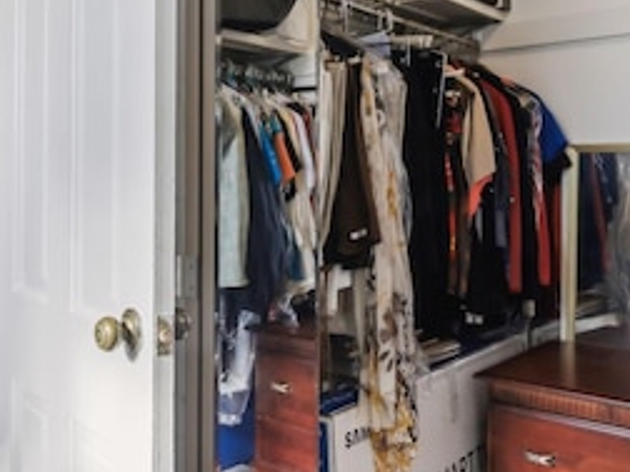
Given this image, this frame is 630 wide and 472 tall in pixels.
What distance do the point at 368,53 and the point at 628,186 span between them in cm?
106

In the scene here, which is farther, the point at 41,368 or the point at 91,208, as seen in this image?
the point at 41,368

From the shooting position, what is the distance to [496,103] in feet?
7.08

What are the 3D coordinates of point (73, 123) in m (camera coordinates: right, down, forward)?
(-0.43, -0.20, 1.17)

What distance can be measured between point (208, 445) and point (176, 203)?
0.41 metres

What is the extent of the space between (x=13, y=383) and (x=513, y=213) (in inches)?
59.4

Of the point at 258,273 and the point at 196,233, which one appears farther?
the point at 258,273

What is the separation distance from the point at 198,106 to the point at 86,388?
527 mm

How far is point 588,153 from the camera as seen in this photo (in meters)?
2.39

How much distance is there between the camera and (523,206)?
7.41 feet

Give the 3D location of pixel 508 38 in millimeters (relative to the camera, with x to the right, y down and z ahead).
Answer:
(705, -734, 2495)

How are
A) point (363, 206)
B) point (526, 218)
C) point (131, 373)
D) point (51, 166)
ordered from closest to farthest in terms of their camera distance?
point (131, 373)
point (51, 166)
point (363, 206)
point (526, 218)

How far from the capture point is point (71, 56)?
1.17 m

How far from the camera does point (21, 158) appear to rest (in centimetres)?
137

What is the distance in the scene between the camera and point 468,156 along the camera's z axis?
2042 mm

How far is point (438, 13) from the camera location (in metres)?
2.37

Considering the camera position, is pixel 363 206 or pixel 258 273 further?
pixel 363 206

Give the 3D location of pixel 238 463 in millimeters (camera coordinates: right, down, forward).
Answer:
(-151, 433, 1338)

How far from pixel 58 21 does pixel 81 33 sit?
0.12 metres

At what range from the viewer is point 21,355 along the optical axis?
142cm

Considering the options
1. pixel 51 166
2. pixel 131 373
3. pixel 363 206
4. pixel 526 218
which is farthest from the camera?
pixel 526 218

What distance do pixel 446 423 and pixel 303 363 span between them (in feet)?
2.44

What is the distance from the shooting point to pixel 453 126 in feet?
6.75
